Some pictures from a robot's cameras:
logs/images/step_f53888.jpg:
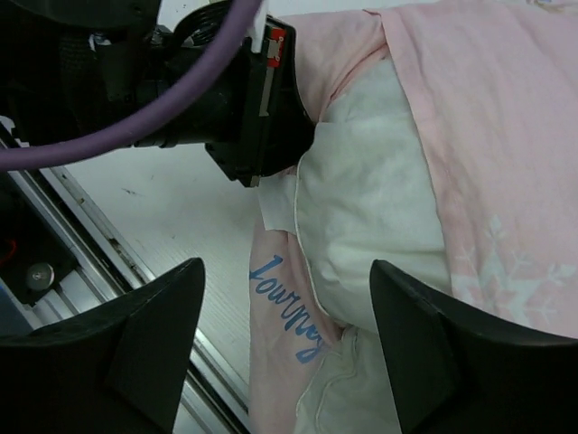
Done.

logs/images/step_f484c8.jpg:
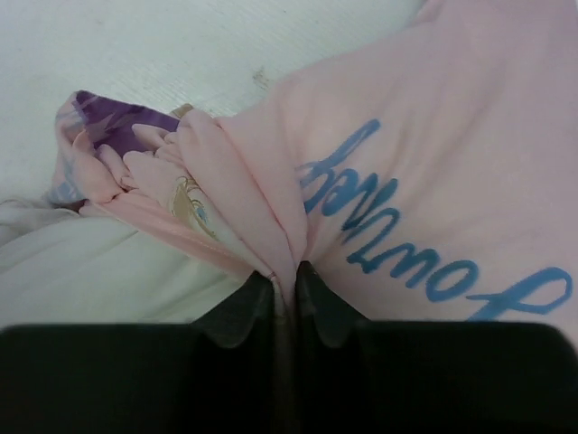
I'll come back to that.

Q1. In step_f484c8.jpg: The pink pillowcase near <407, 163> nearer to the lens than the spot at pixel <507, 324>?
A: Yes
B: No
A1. B

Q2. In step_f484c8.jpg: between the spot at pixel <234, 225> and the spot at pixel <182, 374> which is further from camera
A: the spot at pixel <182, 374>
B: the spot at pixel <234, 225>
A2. B

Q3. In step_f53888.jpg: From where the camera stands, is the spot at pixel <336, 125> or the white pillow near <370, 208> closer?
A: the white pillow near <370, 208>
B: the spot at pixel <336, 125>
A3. A

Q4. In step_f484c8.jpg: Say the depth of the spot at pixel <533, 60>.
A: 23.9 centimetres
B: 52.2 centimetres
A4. A

